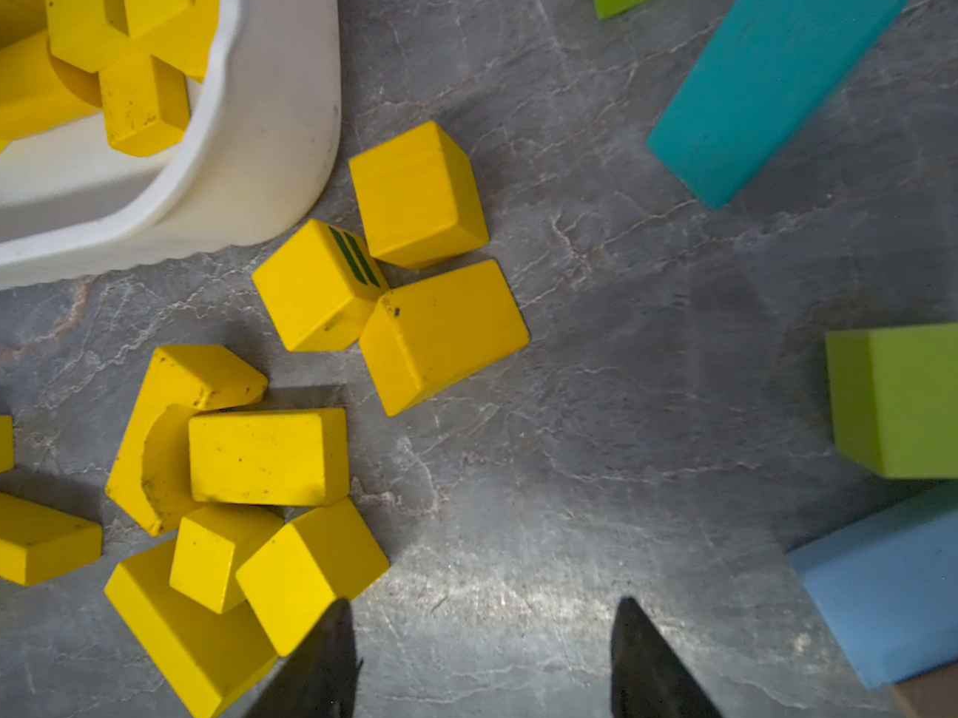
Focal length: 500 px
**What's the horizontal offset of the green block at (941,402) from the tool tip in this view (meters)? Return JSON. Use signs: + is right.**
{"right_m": 0.10}

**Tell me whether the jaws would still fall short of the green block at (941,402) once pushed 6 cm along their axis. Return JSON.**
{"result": false}

